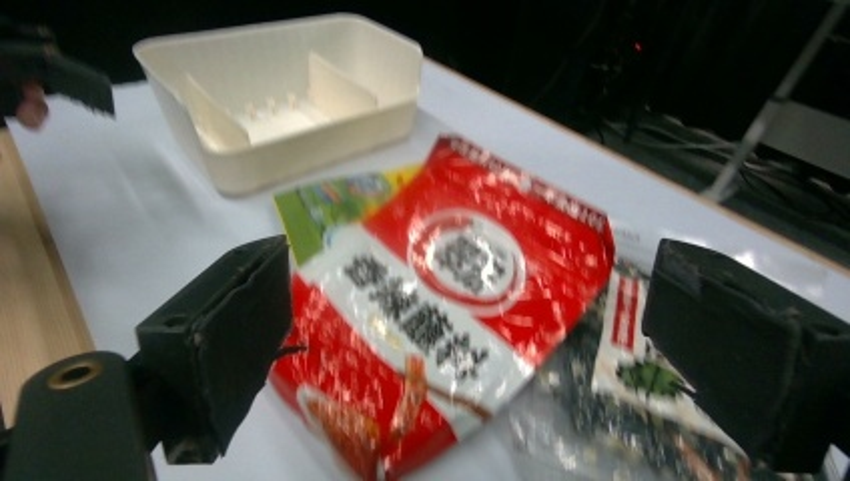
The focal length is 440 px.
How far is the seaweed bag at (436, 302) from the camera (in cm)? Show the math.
Physical span ≈ 20.5 cm
Endpoints: (313, 426), (553, 186)
Span in pixels = √((553 − 313)² + (426 − 186)²) = 339 px
Depth = focal length × physical span / span in pixels = 440 × 20.5 / 339 = 26.6 cm
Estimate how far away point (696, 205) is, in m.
0.44
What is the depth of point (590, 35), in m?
1.42
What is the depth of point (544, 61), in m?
1.55
